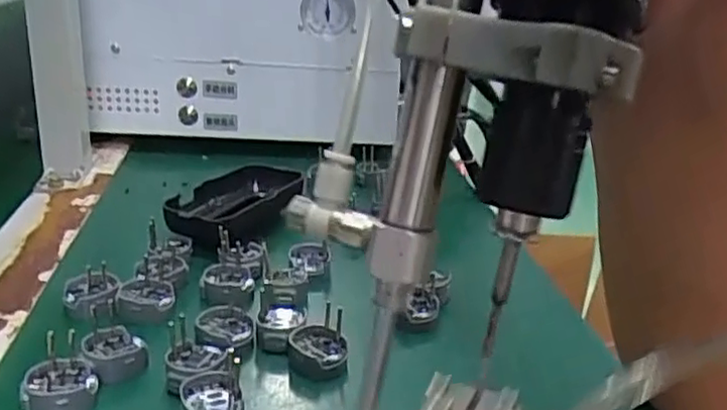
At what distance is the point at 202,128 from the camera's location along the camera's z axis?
626 millimetres

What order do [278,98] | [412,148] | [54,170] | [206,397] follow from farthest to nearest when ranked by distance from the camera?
1. [278,98]
2. [54,170]
3. [206,397]
4. [412,148]

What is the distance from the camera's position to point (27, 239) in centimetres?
43.8

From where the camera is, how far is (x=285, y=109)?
2.208 ft

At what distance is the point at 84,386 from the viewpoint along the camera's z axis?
0.291 metres

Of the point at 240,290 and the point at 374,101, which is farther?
the point at 374,101

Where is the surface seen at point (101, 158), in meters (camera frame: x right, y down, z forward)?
(-0.227, -0.041, 0.600)

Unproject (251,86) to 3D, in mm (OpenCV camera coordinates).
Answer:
(-102, -108, 631)

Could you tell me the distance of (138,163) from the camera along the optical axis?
24.52 inches

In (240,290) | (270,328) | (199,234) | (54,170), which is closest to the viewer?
(270,328)

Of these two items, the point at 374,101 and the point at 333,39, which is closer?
the point at 333,39

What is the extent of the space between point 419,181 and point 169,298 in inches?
9.29

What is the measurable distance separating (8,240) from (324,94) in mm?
315

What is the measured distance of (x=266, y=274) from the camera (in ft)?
1.244

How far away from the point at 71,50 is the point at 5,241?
0.586ft

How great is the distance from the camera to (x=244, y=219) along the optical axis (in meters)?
0.441

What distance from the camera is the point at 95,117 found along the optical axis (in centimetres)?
61.7

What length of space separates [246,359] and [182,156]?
13.49 inches

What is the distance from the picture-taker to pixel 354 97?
66.9cm

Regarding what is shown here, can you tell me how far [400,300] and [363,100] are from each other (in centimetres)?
52.9

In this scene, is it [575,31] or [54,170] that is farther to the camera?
[54,170]

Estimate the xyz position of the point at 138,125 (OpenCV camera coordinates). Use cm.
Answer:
(-20.3, -7.1, 62.5)
